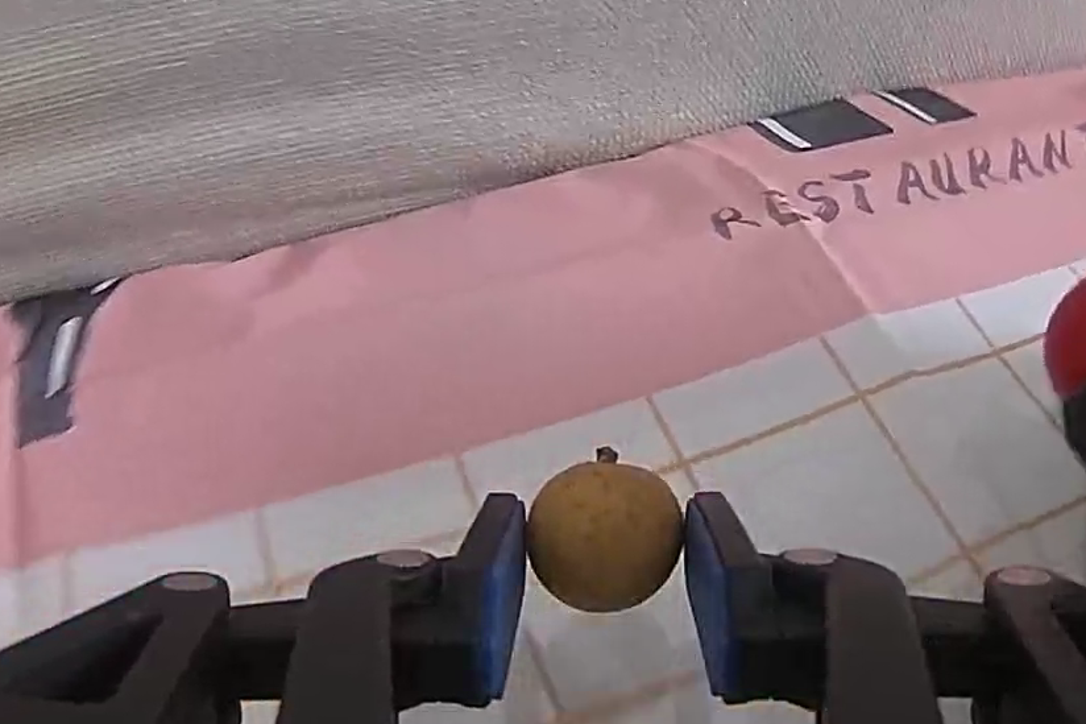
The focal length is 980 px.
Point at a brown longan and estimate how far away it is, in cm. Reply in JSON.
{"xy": [605, 536], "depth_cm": 14.1}
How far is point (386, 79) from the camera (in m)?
0.287
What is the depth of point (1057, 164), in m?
0.315
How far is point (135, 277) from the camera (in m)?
0.275
